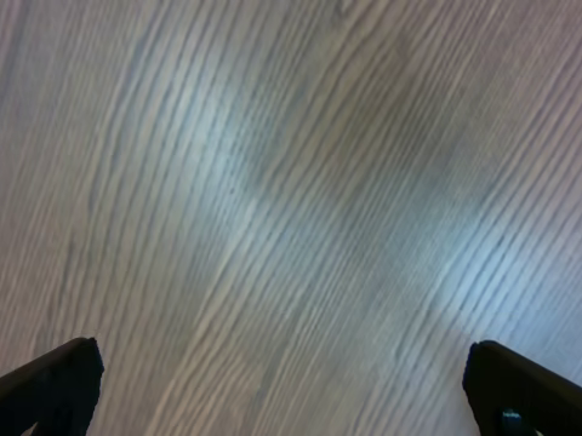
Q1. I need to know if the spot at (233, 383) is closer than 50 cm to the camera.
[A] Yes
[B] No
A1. A

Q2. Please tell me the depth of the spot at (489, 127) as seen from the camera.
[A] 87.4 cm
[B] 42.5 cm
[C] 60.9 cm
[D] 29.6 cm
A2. D

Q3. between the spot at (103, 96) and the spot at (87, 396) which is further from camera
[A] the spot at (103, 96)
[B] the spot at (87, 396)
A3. A

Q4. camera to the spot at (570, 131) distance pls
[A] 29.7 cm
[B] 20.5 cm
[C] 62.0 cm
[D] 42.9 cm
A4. A

